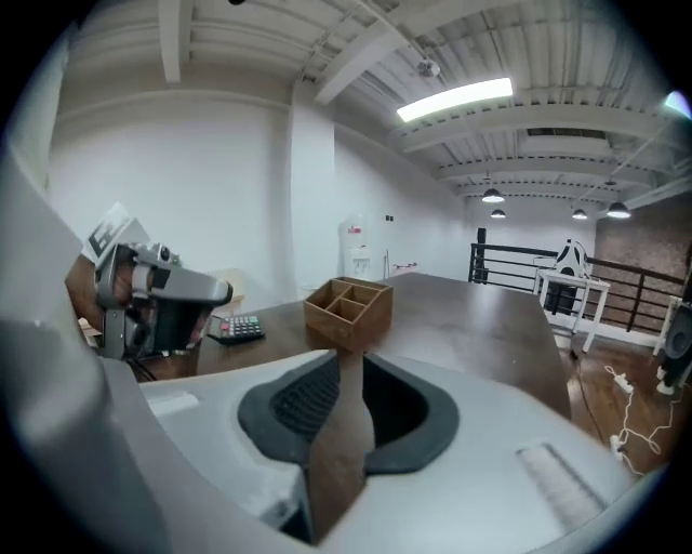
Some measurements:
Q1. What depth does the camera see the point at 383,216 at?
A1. 9.0 feet or so.

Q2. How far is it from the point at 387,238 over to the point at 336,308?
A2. Roughly 8.8 feet.

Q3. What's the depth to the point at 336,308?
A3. 1.3 feet from the camera.

